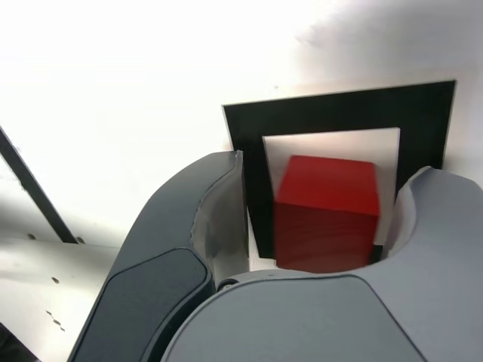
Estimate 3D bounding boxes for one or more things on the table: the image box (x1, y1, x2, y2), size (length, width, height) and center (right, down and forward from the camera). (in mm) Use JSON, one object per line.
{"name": "red cube", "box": [274, 156, 380, 273], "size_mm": [40, 38, 41], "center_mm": [39, 14, 138]}

